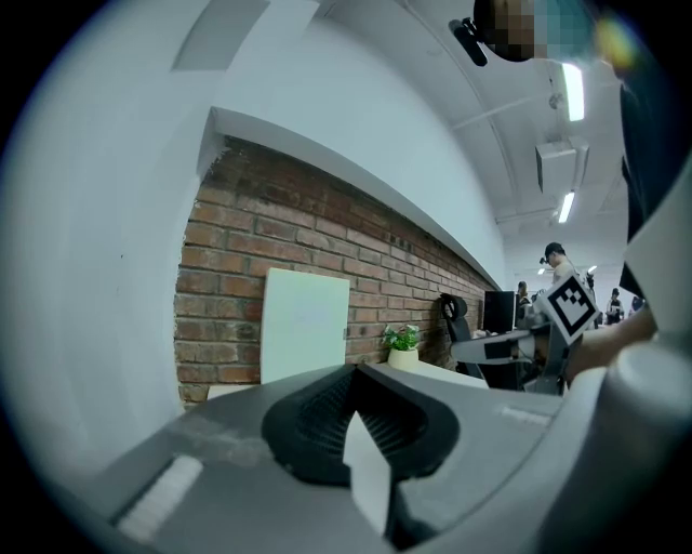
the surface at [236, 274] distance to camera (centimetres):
36.9
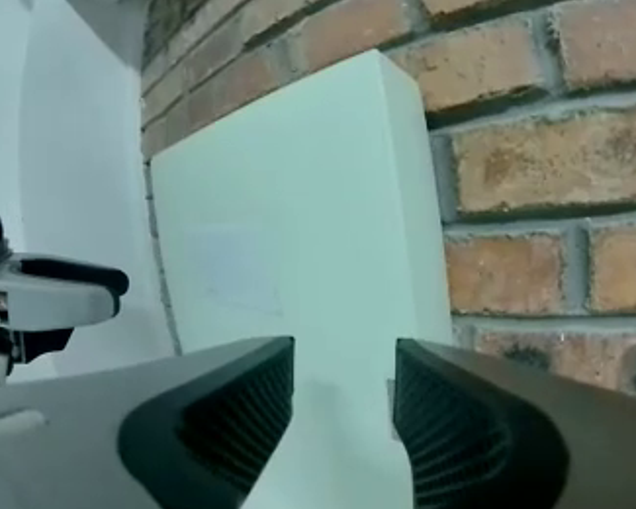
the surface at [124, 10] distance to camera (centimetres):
37.3
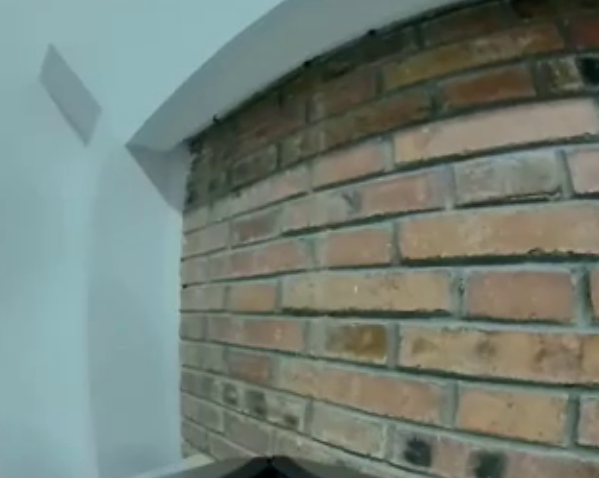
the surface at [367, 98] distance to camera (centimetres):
40.1
